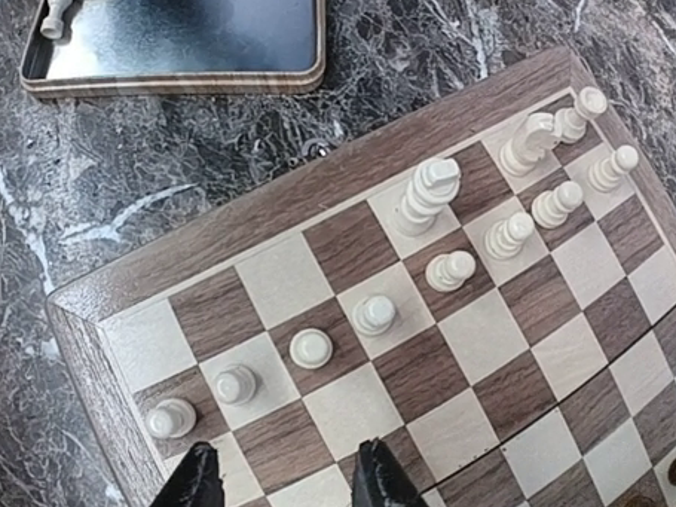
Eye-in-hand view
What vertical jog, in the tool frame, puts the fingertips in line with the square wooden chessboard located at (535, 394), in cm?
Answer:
Shift 6.3 cm down.
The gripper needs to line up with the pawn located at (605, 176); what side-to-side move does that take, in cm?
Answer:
14.5 cm right, roughly.
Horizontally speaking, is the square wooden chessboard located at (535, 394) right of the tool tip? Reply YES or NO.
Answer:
YES.
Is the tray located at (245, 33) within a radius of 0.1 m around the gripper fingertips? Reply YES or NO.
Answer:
NO.
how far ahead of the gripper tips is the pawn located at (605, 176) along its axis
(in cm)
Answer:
12.7 cm or so.
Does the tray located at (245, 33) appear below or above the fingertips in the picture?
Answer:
The tray located at (245, 33) appears above the fingertips in the picture.
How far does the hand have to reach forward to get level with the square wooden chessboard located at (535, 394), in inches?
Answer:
The square wooden chessboard located at (535, 394): 2.8 in.
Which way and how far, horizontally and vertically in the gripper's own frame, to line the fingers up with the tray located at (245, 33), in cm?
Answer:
It's 2.3 cm left and 5.7 cm up in the gripper's frame.
